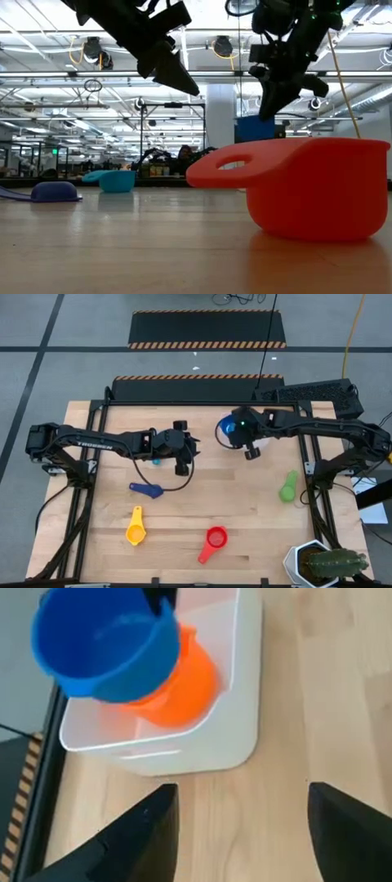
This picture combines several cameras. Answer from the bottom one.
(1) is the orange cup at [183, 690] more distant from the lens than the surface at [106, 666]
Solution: yes
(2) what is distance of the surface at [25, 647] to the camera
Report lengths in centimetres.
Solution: 226.6 centimetres
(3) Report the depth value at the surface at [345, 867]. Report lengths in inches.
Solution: 3.2 inches
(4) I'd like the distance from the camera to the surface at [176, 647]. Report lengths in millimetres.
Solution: 221 millimetres
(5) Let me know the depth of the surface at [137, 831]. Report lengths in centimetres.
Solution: 7.5 centimetres
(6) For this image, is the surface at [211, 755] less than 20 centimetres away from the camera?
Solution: no
